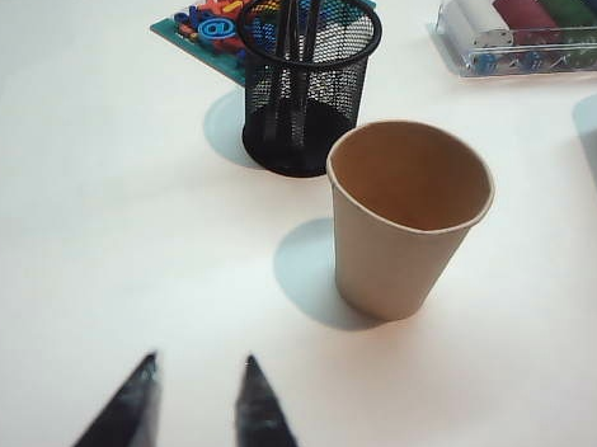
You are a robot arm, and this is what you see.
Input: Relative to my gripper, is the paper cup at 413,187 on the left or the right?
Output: Should be right.
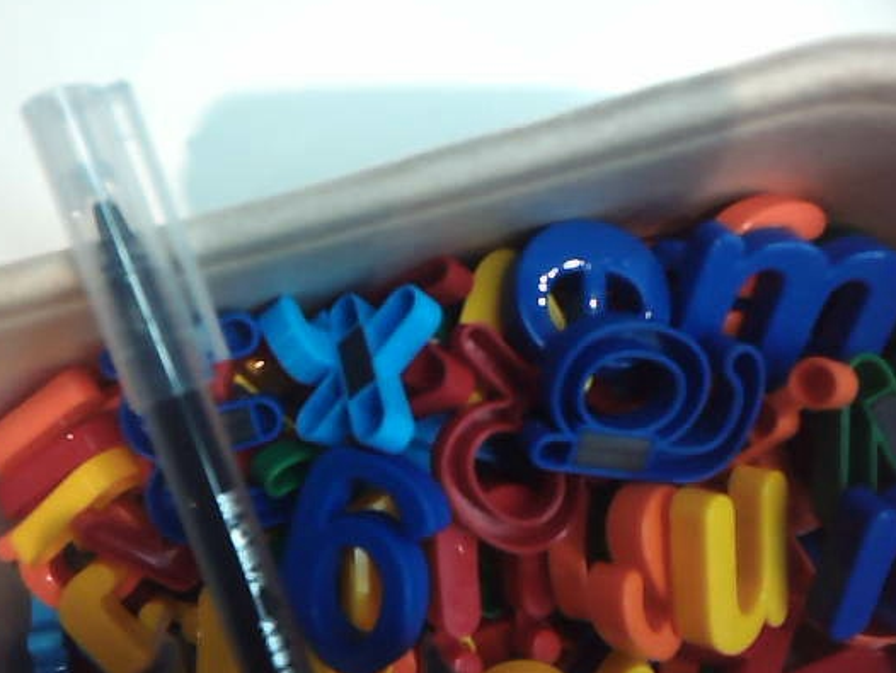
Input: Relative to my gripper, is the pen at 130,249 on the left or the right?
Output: Should be left.
